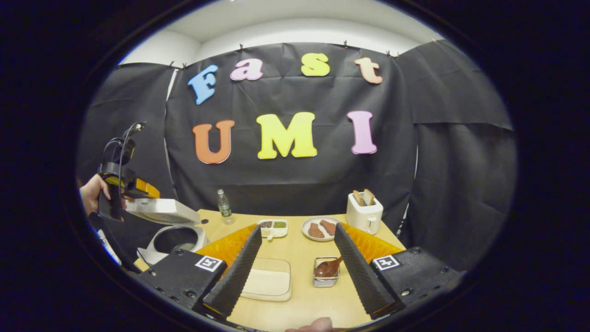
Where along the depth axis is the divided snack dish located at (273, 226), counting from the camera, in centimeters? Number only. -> 70.4
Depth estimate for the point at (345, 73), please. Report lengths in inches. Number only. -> 31.6
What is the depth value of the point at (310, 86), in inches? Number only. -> 32.4
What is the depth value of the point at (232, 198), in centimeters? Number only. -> 90.6
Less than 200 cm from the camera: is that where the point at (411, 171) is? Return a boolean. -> true
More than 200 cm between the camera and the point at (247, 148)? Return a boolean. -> false
